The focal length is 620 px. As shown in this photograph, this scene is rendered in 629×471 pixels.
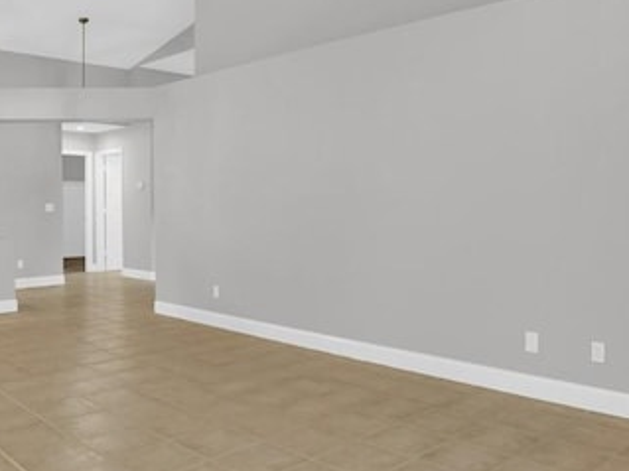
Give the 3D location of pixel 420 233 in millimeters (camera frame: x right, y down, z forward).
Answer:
(775, -20, 4557)

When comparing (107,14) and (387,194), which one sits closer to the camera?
(387,194)

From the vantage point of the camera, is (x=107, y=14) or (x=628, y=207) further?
(x=107, y=14)

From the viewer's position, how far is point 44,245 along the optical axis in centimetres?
916

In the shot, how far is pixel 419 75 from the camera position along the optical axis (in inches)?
178

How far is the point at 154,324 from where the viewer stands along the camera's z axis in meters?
6.39

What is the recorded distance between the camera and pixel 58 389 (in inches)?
163

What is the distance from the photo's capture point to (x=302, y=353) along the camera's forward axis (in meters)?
5.19

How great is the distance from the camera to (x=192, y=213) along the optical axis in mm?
6539

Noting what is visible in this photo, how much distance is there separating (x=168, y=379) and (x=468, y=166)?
2589mm

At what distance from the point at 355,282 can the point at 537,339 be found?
1.52 metres

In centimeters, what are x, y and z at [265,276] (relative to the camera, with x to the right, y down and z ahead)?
(-47, 38, 576)

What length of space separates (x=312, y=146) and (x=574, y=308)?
2.50 meters

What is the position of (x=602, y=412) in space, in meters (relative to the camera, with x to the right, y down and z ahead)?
(1.68, 1.03, 3.69)

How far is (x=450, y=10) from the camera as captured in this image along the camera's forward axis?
4816 mm

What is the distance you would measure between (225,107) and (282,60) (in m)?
0.90

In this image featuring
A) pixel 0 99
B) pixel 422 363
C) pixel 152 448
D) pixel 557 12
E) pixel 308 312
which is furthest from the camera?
pixel 0 99

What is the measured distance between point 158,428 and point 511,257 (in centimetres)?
243

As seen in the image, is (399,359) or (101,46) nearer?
(399,359)

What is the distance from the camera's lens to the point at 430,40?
4.44m

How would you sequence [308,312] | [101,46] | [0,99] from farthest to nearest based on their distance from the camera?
1. [101,46]
2. [0,99]
3. [308,312]

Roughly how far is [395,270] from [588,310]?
143 centimetres

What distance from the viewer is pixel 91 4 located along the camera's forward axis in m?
7.57
